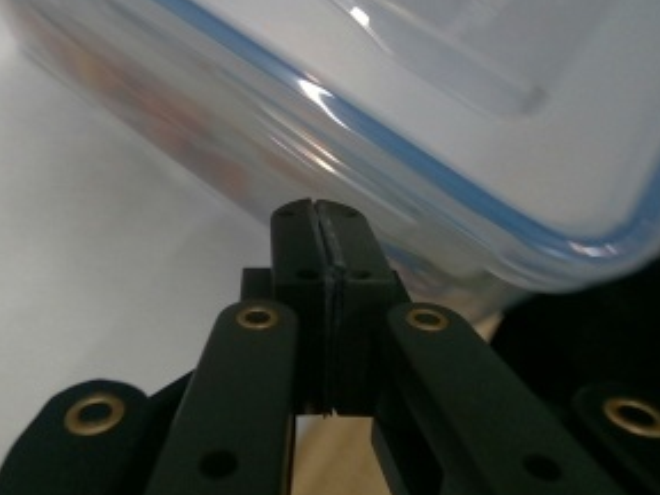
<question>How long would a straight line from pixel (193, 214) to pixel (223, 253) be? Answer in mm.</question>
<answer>Approx. 16 millimetres</answer>
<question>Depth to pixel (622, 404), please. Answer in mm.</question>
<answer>Approx. 65 millimetres</answer>
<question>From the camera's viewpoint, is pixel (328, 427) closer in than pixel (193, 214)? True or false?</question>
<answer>True</answer>
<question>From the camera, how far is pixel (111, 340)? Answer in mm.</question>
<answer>Approx. 126 millimetres</answer>
